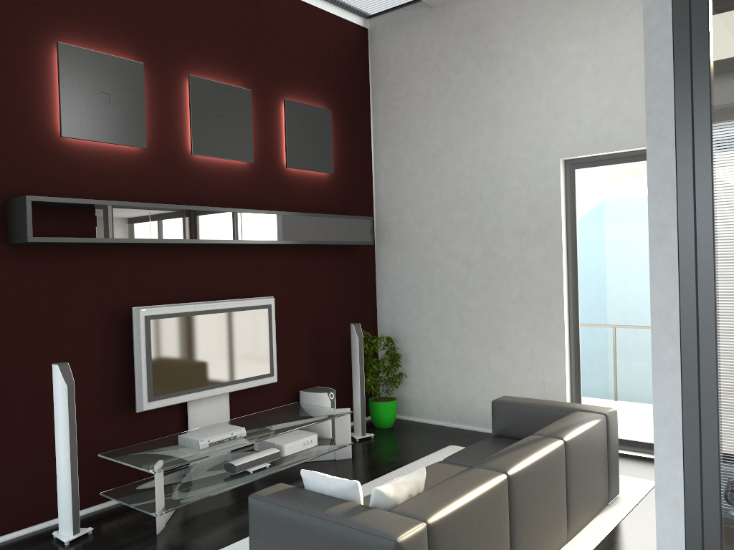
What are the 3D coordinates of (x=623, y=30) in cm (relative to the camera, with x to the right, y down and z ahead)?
(225, -215, 557)

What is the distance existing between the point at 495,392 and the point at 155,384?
335 centimetres

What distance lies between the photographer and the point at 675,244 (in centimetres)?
117

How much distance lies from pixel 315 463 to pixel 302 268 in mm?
1940

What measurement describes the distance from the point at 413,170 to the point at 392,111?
0.75m

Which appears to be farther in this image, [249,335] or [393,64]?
[393,64]

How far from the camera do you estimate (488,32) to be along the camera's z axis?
640cm

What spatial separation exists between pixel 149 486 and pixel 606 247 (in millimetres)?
4387

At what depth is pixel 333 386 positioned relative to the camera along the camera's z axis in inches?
268

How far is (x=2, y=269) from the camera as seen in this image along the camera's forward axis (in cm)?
427

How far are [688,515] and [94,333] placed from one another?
4.45 metres

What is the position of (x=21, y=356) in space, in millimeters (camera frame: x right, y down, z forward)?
(-2369, 562, 4354)

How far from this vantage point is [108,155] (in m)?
4.87

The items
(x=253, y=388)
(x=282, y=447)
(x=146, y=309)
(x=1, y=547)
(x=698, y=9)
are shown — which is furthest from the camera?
(x=253, y=388)

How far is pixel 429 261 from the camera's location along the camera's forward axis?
273 inches

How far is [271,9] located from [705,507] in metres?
6.07

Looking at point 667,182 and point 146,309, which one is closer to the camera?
point 667,182

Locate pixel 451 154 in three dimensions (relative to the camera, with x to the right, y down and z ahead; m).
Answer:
(0.90, -1.28, 6.71)

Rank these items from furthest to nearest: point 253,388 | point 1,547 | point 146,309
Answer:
1. point 253,388
2. point 146,309
3. point 1,547

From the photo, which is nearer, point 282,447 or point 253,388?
point 282,447

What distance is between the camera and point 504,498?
3238mm

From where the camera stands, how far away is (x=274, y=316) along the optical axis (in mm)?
5905

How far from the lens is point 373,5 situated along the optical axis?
22.8 feet
